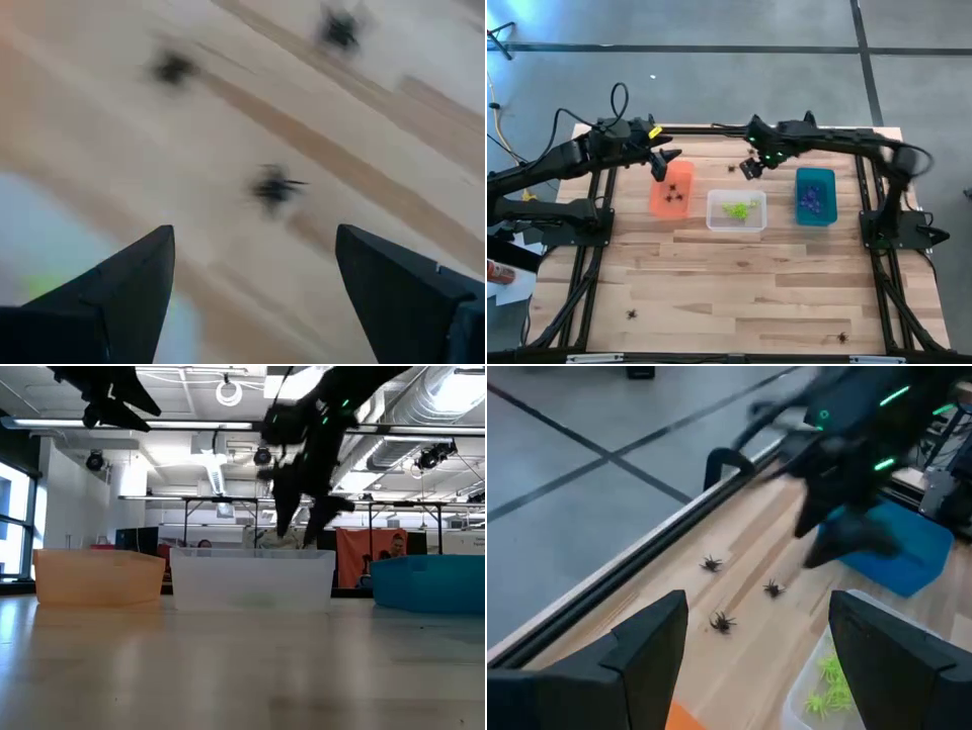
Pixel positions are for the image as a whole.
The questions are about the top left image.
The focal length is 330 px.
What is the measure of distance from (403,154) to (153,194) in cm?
15.5

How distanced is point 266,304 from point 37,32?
23.4cm

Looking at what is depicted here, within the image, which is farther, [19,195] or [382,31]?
[19,195]

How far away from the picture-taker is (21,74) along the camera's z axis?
0.214m

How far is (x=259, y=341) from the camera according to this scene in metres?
0.212

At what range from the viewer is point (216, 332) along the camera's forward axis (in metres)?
0.214

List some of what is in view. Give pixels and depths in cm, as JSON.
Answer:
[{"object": "loose black spiders", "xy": [276, 187], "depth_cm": 20.4}]

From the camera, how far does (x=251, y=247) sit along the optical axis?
208mm

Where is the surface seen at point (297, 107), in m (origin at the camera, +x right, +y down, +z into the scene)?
(0.033, -0.045, 0.199)

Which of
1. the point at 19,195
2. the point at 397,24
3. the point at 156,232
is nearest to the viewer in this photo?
the point at 156,232

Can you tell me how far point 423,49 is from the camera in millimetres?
190

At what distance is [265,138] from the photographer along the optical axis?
0.665ft

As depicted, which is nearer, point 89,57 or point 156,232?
point 156,232

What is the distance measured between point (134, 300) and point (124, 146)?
15.9 centimetres

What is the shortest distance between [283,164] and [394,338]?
135mm

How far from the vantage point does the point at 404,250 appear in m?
0.086

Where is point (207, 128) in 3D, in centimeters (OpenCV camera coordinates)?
(-2.2, -3.4, 20.5)

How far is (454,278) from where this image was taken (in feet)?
0.231
